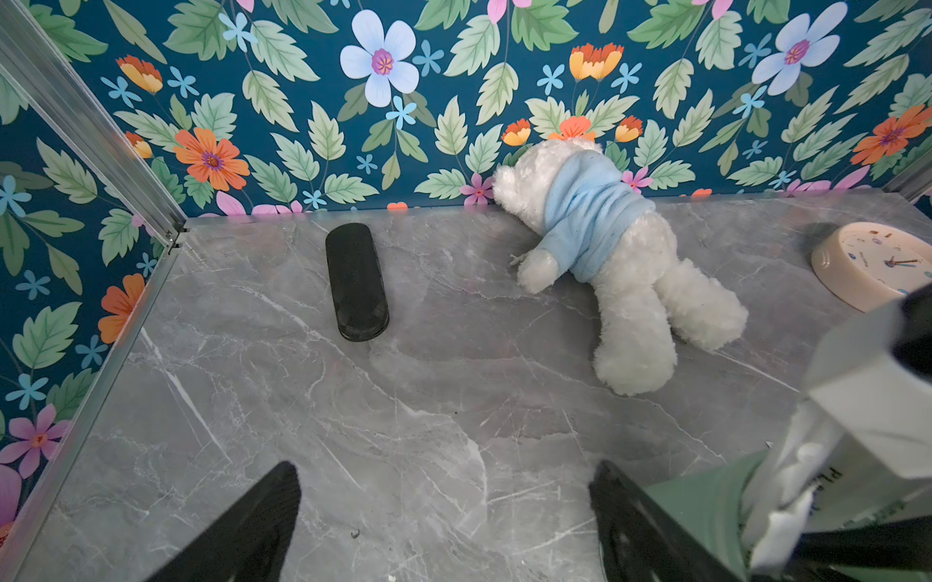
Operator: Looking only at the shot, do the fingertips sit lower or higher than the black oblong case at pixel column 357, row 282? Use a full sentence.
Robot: The fingertips are lower in the shot.
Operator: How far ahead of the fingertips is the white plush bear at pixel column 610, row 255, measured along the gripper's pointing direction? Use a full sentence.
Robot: The gripper's remaining advance to be level with the white plush bear at pixel column 610, row 255 is 10.1 inches.
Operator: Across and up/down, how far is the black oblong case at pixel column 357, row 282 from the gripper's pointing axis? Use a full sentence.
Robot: To line the gripper up with the black oblong case at pixel column 357, row 282 in its own frame, it should move 4.3 inches left and 2.9 inches down.
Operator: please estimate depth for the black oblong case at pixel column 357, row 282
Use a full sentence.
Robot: From the viewpoint of this photo, the black oblong case at pixel column 357, row 282 is 15.0 inches away.
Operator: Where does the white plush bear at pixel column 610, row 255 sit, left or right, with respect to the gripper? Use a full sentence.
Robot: With the gripper as reference, the white plush bear at pixel column 610, row 255 sits to the right.
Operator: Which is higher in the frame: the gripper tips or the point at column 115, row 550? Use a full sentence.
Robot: In the frame, the gripper tips appear higher than the point at column 115, row 550.
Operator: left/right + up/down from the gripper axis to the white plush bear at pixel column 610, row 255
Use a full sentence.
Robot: To center the white plush bear at pixel column 610, row 255 on the tool axis, the gripper moves 6.6 inches right and 1.3 inches down.
